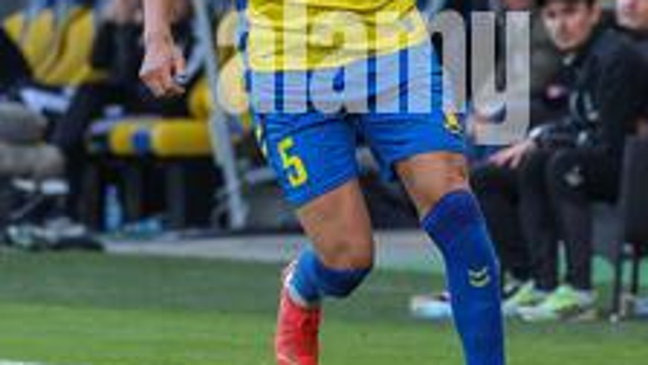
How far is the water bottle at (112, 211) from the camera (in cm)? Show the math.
Edges: (113, 185), (113, 232)
Actual span: about 31.2 cm
Apparent span = 232 - 185 = 47 px
Focal length: about 3620 px
Depth = focal length * actual span / apparent span = 3620 * 31.2 / 47 = 2403.1 cm
